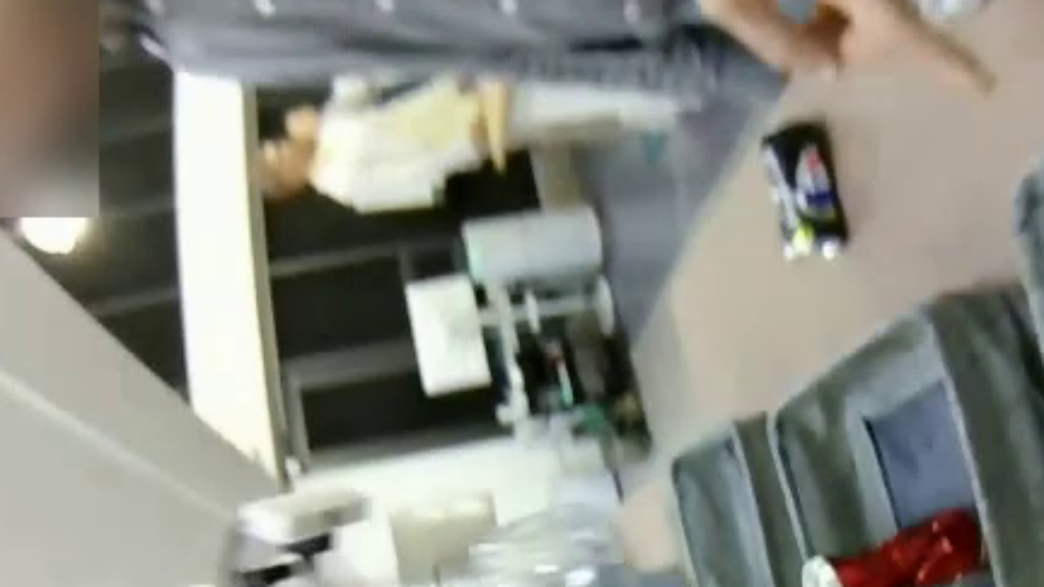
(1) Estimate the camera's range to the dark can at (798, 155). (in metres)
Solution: ~0.715 metres
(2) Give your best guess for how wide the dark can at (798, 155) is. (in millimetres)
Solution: ~57 millimetres
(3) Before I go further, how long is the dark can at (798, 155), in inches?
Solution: ~4.4 inches
